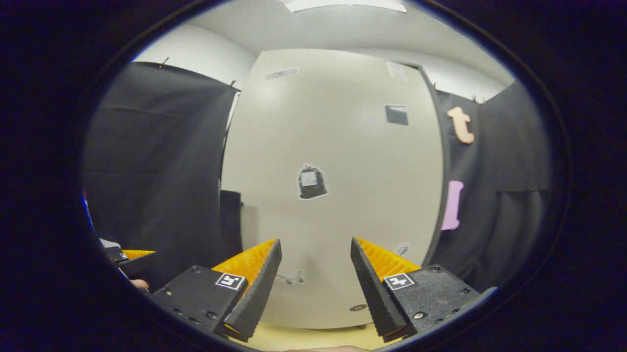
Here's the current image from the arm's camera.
What's the distance from my viewpoint to the spot at pixel column 390, row 189? Use centimetres. Tell me briefly.
Answer:
Roughly 23.3cm from the viewpoint.
nearer the camera? the spot at pixel column 318, row 240 or the spot at pixel column 363, row 248
Answer in a sentence.
Answer:
The spot at pixel column 363, row 248 is nearer the lens.
Which sits further from the lens, the spot at pixel column 375, row 167 or the spot at pixel column 295, row 277? Answer in a sentence.
Answer:
The more distant is the spot at pixel column 295, row 277.
How far into the scene is the spot at pixel column 388, row 203, counting from the camera? Use centimetres. Tell me briefly.
Answer:
Roughly 23.4cm.
Please tell me the depth of the spot at pixel column 355, row 181 as seen from the camera. Use centimetres. Answer in a sentence.
Answer:
The camera is 24.8cm from the spot at pixel column 355, row 181.
The spot at pixel column 388, row 203 and the spot at pixel column 355, row 181: distance? Use centimetres. Tell me briefly.
Answer:
Approximately 6.7cm.
Can you measure the spot at pixel column 318, row 240 to the spot at pixel column 295, row 277? Use centimetres. Tell me briefly.
Answer:
Approximately 11.5cm.
